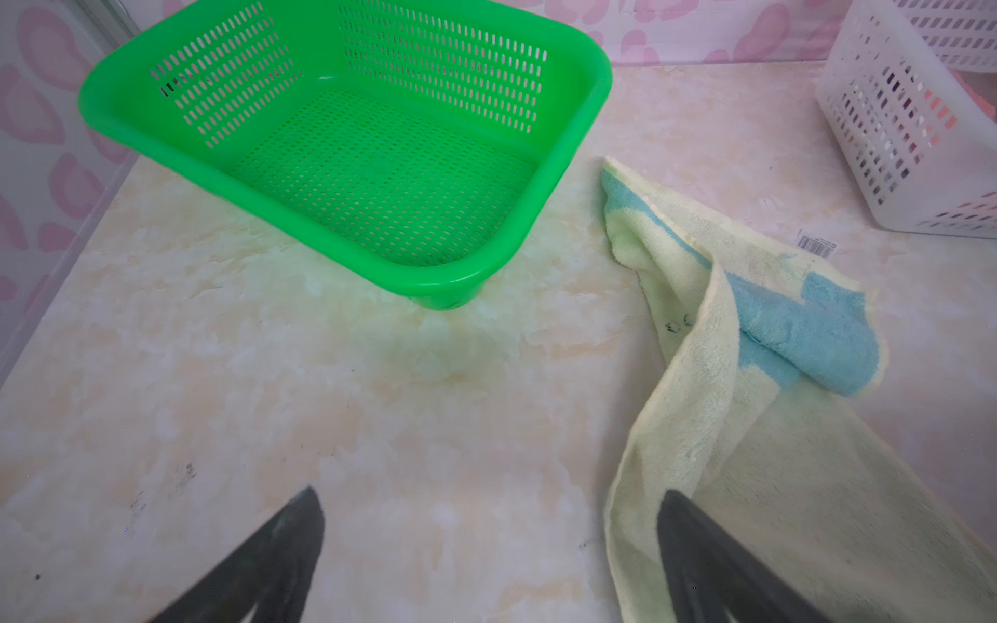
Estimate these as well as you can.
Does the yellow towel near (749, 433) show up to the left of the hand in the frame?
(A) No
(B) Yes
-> A
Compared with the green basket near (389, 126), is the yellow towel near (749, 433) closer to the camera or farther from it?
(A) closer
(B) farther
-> A
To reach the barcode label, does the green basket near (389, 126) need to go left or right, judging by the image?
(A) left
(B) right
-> B
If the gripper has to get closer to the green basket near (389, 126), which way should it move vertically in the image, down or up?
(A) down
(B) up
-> B
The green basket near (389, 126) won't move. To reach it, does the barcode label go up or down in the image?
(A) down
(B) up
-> B
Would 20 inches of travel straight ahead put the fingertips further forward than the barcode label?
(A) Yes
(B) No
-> A
